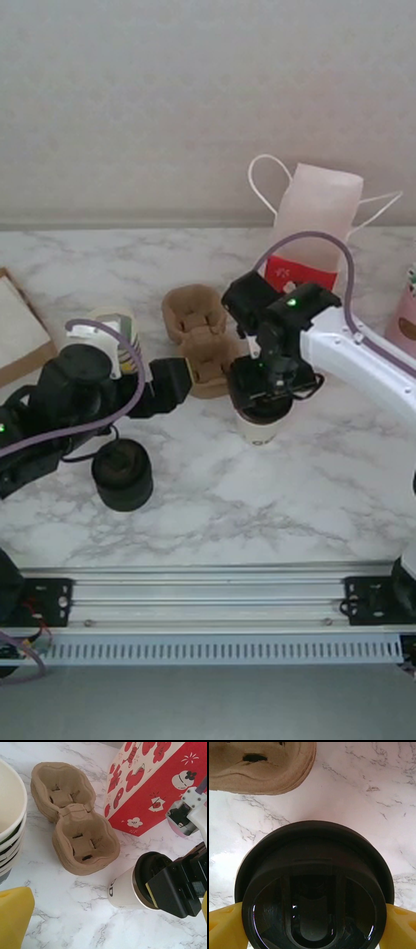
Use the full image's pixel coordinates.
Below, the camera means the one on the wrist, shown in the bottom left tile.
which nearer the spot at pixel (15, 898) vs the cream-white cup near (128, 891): The spot at pixel (15, 898).
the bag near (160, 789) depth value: 0.302 m.
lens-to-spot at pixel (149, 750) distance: 0.302 m.
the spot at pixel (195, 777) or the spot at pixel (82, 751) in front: The spot at pixel (195, 777).
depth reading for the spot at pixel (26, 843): 0.320 m.
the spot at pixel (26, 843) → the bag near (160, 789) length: 0.266 m.
